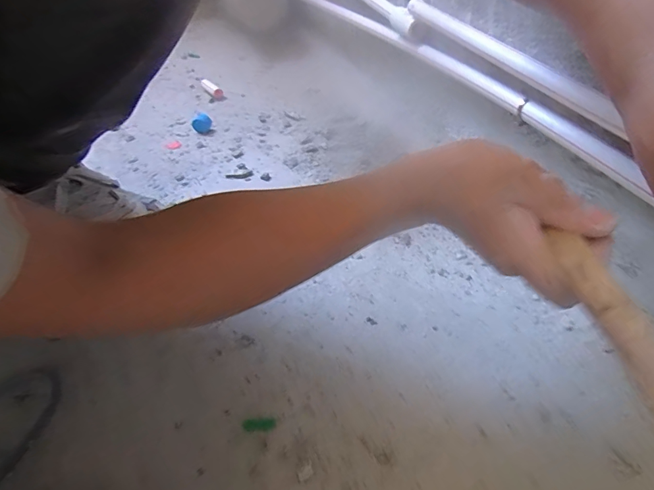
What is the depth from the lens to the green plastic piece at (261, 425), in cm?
35.3
